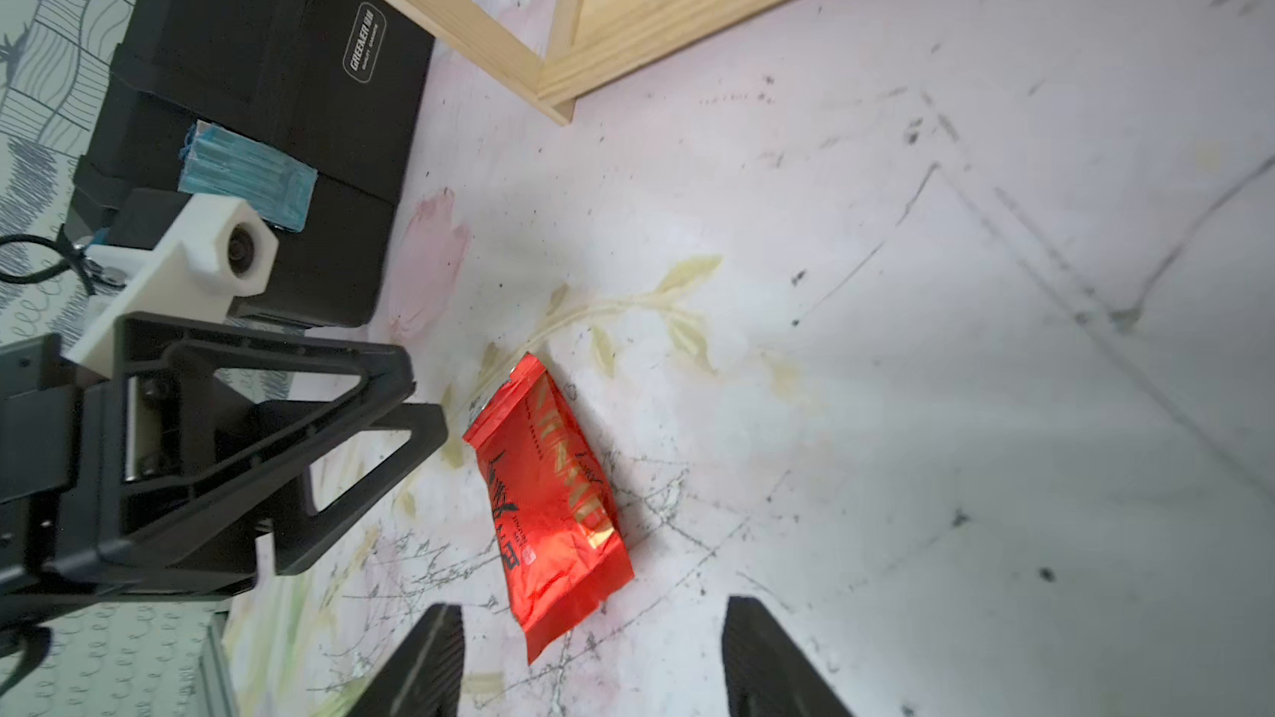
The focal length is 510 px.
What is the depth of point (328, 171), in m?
0.371
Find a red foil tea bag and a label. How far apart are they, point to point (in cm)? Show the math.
Red foil tea bag: pixel (551, 501), depth: about 18.6 cm
Label: pixel (365, 37), depth: about 39.4 cm
Difference across the image: about 31.8 cm
Depth difference = 39.4 - 18.6 = 20.8 cm
Distance = sqrt(difference across the image^2 + depth difference^2) = sqrt(31.8^2 + 20.8^2) = 38.0 cm
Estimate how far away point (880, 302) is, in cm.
14.0
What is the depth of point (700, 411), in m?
0.174
